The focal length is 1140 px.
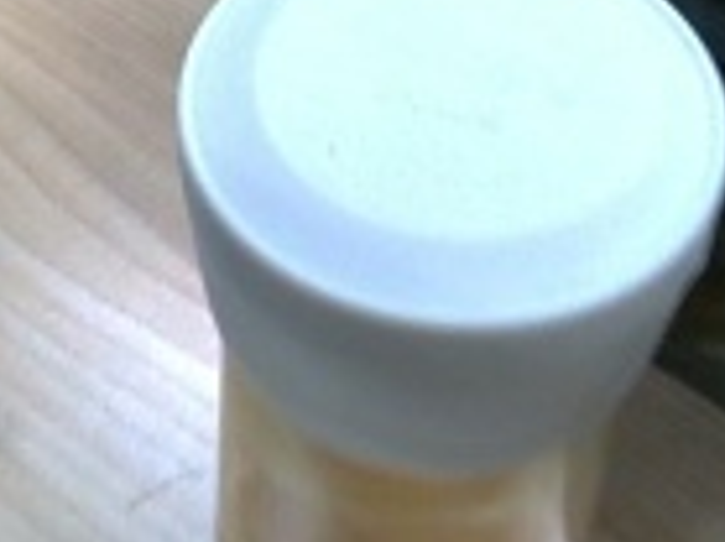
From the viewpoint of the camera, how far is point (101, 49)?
290mm

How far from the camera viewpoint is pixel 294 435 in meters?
0.130

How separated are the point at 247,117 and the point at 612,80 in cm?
3.7

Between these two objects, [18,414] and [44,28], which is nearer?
[18,414]

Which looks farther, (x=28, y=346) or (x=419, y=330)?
(x=28, y=346)

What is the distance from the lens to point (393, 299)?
0.328 ft

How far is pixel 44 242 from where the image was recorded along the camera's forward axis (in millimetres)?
255

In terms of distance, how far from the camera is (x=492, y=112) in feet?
0.362

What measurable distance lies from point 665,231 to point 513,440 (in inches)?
1.13

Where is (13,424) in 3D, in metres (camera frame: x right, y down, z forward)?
(-0.069, 0.030, 0.230)

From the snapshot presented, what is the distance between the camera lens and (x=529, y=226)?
0.103m

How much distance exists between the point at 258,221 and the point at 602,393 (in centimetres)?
4.2

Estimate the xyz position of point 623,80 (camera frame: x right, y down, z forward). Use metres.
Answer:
(0.026, -0.019, 0.114)

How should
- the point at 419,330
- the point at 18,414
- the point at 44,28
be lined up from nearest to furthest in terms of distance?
1. the point at 419,330
2. the point at 18,414
3. the point at 44,28

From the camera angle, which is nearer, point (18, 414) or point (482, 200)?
point (482, 200)

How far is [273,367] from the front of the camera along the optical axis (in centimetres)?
11.7

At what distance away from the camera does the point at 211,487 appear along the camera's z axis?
0.734 ft

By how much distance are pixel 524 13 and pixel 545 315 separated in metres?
0.036

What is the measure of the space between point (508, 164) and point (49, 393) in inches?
6.00

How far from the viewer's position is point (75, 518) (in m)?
0.220

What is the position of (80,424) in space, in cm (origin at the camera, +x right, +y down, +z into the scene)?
(-5.6, 3.0, 23.0)

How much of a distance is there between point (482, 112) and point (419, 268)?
0.062 feet

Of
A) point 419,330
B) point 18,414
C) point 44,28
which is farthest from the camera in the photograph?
point 44,28
